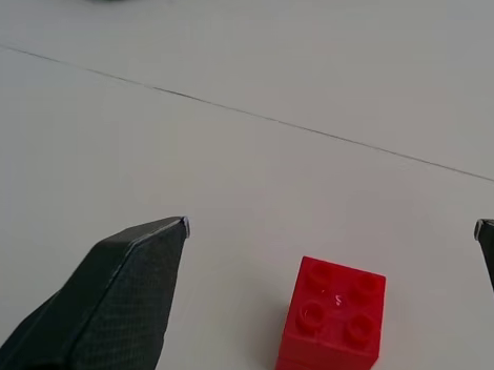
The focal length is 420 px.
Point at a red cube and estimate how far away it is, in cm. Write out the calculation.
Position in the image: (332, 323)
Edge pixels: (287, 315), (380, 338)
Size in the image = √((380 − 287)² + (338 − 315)²) = 96 px
Actual size ≈ 3.0 cm
Depth = focal length × actual size / size in the image = 420 × 3.0 / 96 = 13.1 cm
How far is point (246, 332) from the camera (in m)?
0.15
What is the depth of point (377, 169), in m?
0.24
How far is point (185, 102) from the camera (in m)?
0.26
